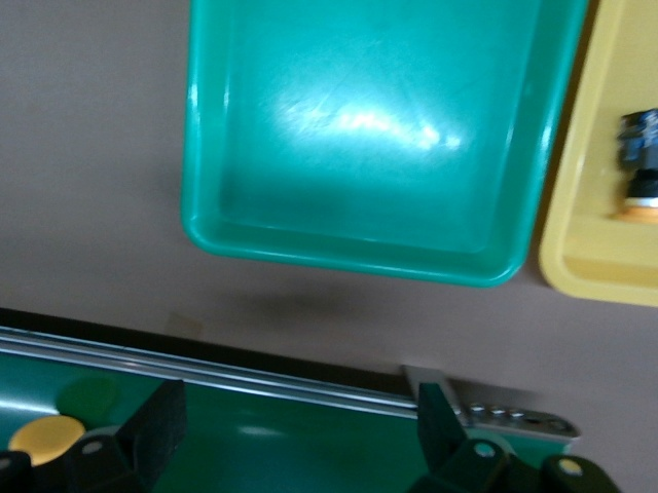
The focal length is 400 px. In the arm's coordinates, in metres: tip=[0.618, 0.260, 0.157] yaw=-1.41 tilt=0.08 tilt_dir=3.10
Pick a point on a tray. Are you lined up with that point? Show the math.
Tray: pixel (607, 267)
Spot straight below the gripper: (319, 284)
Gap right in the image ≈ 0.231 m
Gap up in the image ≈ 0.012 m
Image right, in the arm's axes = (cos(yaw), sin(yaw)) = (cos(-1.41), sin(-1.41)) = (0.160, -0.987)
Image up, in the arm's axes = (-sin(yaw), cos(yaw)) = (0.987, 0.160)
Move = gap right · image right + gap up · image up = 0.231 · (0.160, -0.987) + 0.012 · (0.987, 0.160) = (0.049, -0.226) m
Goal = tip + move = (0.618, 0.260) + (0.049, -0.226) = (0.667, 0.034) m
Distance to move = √(0.049² + (-0.226)²) = 0.231 m
Lined up (within 0.02 m)? 0.231 ≥ 0.02, so no
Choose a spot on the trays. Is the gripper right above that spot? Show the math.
Trays: pixel (360, 185)
Spot straight below the gripper: (319, 284)
Gap right in the image ≈ 0.033 m
Gap up in the image ≈ 0.079 m
Image right, in the arm's axes = (cos(yaw), sin(yaw)) = (cos(-1.41), sin(-1.41)) = (0.160, -0.987)
Image up, in the arm's axes = (-sin(yaw), cos(yaw)) = (0.987, 0.160)
Move = gap right · image right + gap up · image up = 0.033 · (0.160, -0.987) + 0.079 · (0.987, 0.160) = (0.083, -0.020) m
Goal = tip + move = (0.618, 0.260) + (0.083, -0.020) = (0.701, 0.240) m
Distance to move = √(0.083² + (-0.020)²) = 0.085 m
Lined up (within 0.02 m)? 0.085 ≥ 0.02, so no
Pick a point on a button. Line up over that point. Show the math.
Button: pixel (46, 439)
Spot straight below the gripper: (319, 284)
Gap right in the image ≈ -0.180 m
Gap up in the image ≈ -0.083 m
Image right, in the arm's axes = (cos(yaw), sin(yaw)) = (cos(-1.41), sin(-1.41)) = (0.160, -0.987)
Image up, in the arm's axes = (-sin(yaw), cos(yaw)) = (0.987, 0.160)
Move = gap right · image right + gap up · image up = -0.180 · (0.160, -0.987) + (-0.083) · (0.987, 0.160) = (-0.111, 0.164) m
Goal = tip + move = (0.618, 0.260) + (-0.111, 0.164) = (0.507, 0.424) m
Distance to move = √((-0.111)² + 0.164²) = 0.198 m
Lined up before the move (within 0.02 m)? 0.198 ≥ 0.02, so no
